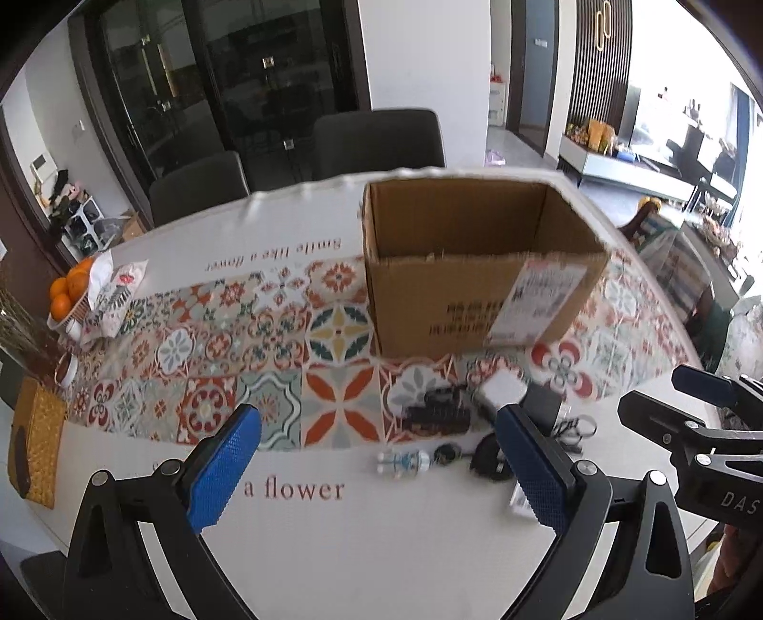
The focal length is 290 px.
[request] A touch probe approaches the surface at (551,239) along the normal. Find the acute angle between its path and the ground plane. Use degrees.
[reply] 1 deg
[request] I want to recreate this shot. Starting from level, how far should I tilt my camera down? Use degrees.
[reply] 52 deg
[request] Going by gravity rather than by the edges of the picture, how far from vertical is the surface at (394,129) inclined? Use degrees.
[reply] 26 deg
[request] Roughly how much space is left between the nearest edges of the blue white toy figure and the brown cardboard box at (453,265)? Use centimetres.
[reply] 10.7 centimetres
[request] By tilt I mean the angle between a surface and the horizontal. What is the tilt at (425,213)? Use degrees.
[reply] 87 deg
